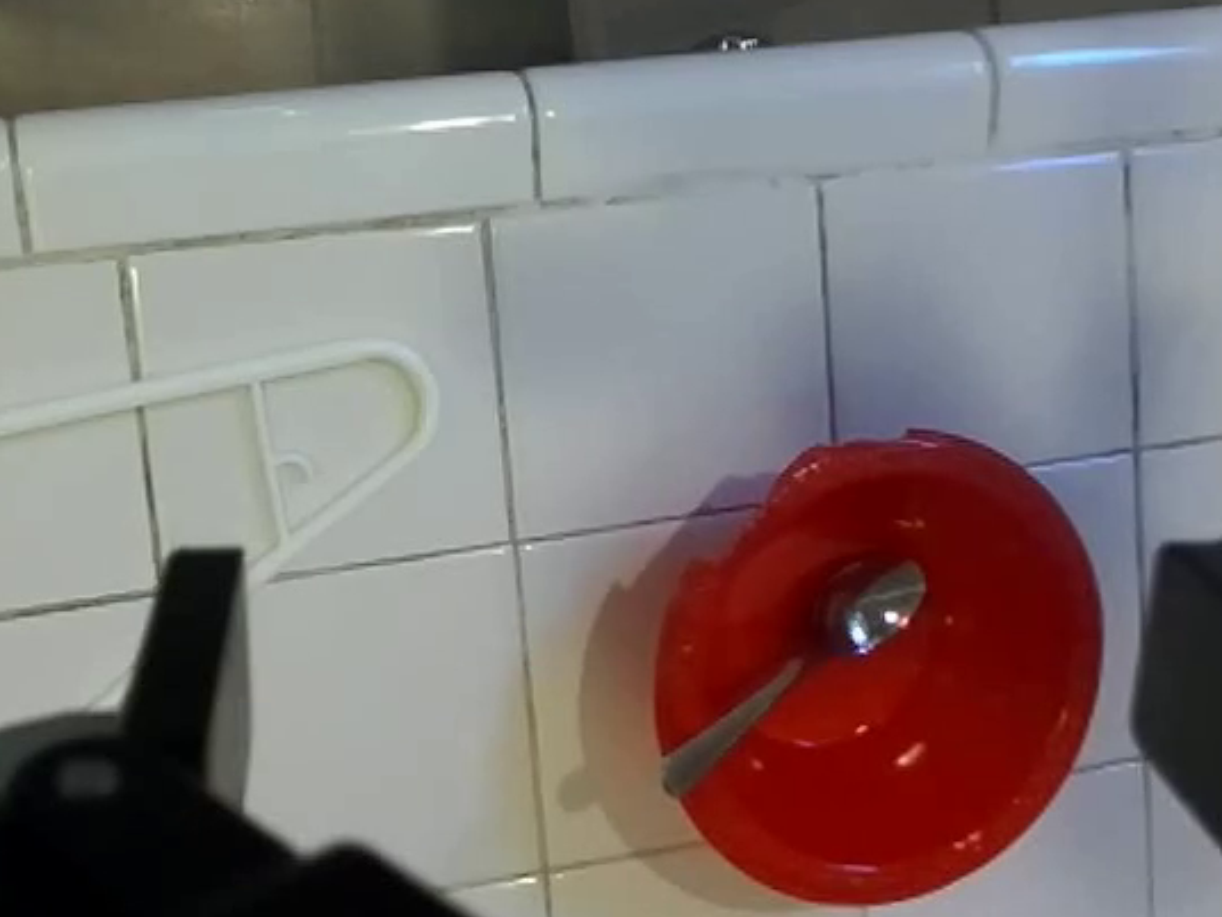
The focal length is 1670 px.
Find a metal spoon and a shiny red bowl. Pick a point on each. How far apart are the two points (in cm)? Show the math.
Metal spoon: at (874, 617), depth ≈ 54.1 cm
Shiny red bowl: at (940, 781), depth ≈ 53.9 cm
Gap across the image ≈ 5.7 cm
Depth gap = 54.1 - 53.9 = 0.2 cm
Distance = sqrt(gap across the image^2 + depth gap^2) = sqrt(5.7^2 + 0.2^2) = 5.7 cm
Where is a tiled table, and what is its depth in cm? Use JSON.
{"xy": [678, 345], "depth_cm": 52.3}
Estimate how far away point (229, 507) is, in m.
0.501
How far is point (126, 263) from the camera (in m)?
0.484
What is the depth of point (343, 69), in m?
1.309
